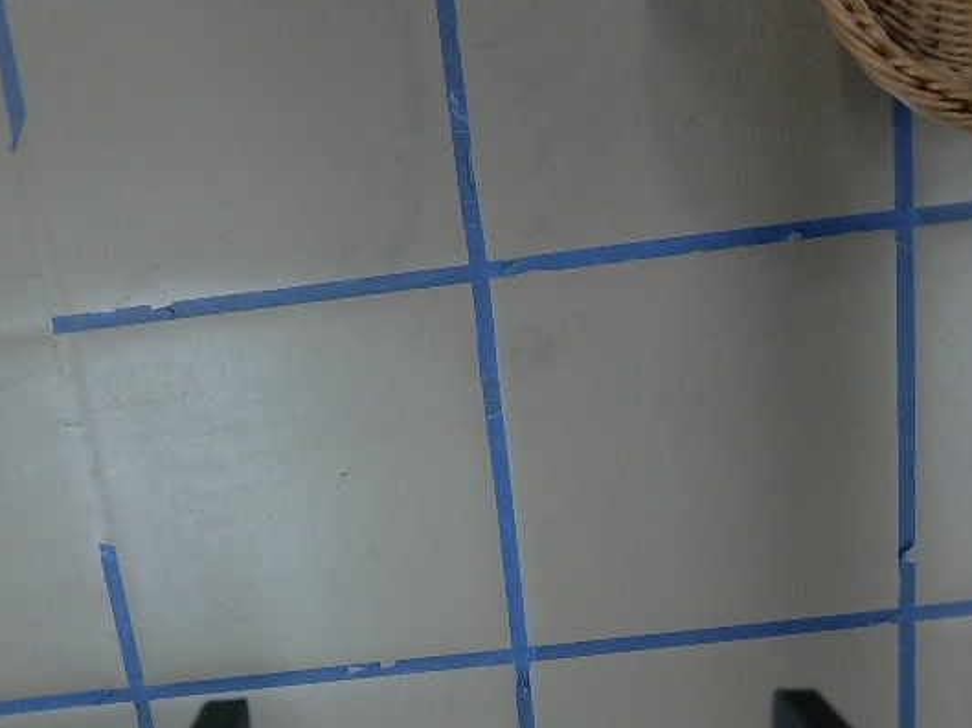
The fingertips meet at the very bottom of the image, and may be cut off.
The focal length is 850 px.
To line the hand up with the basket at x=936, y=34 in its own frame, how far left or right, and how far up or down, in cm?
Move 24.2 cm right and 21.8 cm up.
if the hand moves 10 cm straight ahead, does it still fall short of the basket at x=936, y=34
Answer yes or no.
Yes
